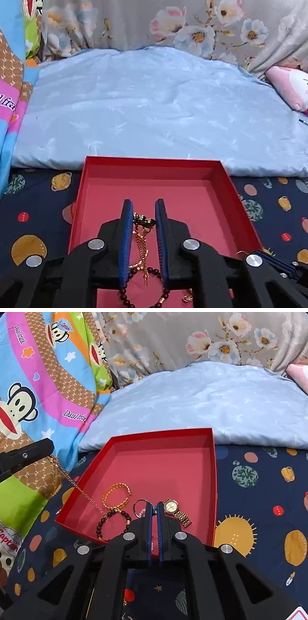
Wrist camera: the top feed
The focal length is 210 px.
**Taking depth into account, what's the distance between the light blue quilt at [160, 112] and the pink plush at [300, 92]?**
The Euclidean distance from the light blue quilt at [160, 112] to the pink plush at [300, 92] measures 31.4 inches.

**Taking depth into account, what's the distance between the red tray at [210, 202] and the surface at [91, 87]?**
The Euclidean distance from the red tray at [210, 202] to the surface at [91, 87] measures 18.6 inches.

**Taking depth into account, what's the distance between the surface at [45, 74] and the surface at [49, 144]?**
The Euclidean distance from the surface at [45, 74] to the surface at [49, 144] measures 17.2 inches.

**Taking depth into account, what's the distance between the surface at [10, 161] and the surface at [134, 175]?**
The Euclidean distance from the surface at [10, 161] to the surface at [134, 175] measures 9.2 inches.

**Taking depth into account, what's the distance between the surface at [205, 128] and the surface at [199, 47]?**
The Euclidean distance from the surface at [205, 128] to the surface at [199, 47] measures 28.3 inches.

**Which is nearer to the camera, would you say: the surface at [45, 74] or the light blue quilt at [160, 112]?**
Measured from the camera, the closer of the surface at [45, 74] and the light blue quilt at [160, 112] is the light blue quilt at [160, 112].

